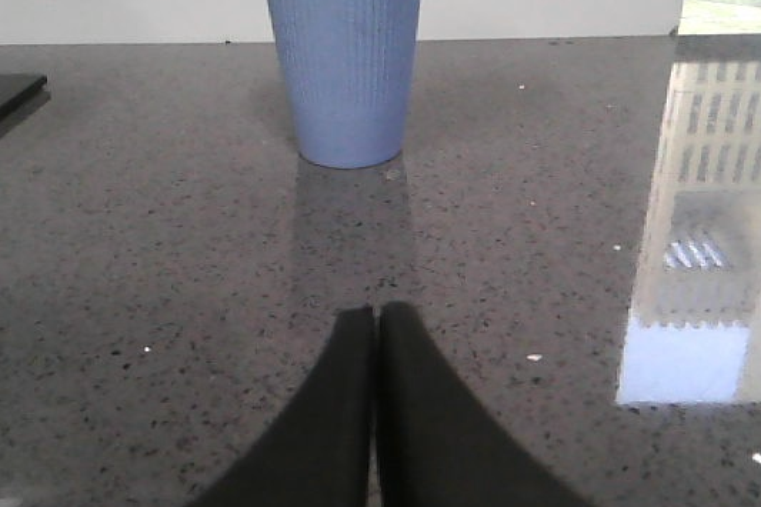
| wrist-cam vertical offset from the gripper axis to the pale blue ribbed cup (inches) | 0.4 up |
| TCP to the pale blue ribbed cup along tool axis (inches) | 8.3 |
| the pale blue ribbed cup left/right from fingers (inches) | 0.6 left |
